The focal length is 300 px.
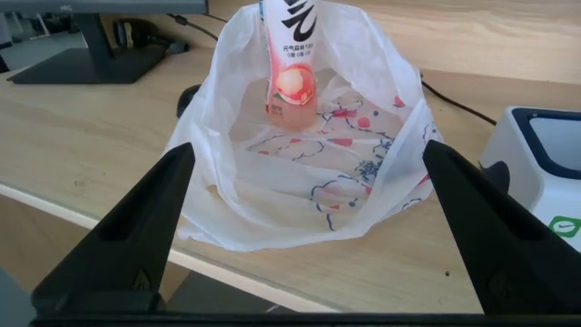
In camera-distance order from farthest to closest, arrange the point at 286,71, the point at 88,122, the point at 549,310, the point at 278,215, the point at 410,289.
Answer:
the point at 88,122, the point at 286,71, the point at 278,215, the point at 410,289, the point at 549,310

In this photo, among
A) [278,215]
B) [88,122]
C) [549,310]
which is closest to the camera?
[549,310]

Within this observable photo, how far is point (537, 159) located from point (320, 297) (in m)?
0.198

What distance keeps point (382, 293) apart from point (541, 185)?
142mm

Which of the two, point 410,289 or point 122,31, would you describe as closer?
point 410,289

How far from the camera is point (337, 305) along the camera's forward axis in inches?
7.86

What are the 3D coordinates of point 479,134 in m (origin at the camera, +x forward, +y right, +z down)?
(0.375, 0.242, -0.038)

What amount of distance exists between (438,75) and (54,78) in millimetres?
702

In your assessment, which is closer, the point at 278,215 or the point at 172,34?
the point at 278,215

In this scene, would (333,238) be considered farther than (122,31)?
No

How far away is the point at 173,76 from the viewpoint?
0.554 meters

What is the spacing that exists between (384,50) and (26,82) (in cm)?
62.1

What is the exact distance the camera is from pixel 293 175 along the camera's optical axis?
0.302m

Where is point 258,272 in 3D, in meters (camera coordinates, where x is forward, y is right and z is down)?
(0.217, -0.022, 0.078)

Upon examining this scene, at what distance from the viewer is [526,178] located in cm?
23.4

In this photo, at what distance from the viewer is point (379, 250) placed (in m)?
0.234

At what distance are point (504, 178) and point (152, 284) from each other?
293 mm

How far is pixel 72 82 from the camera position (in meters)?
0.533

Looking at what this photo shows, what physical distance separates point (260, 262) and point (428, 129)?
22.6cm

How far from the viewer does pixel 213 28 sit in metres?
0.659

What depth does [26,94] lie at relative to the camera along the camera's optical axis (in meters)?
0.510

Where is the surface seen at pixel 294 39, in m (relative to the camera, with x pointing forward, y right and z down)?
(0.315, 0.006, -0.133)

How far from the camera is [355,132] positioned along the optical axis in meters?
0.378
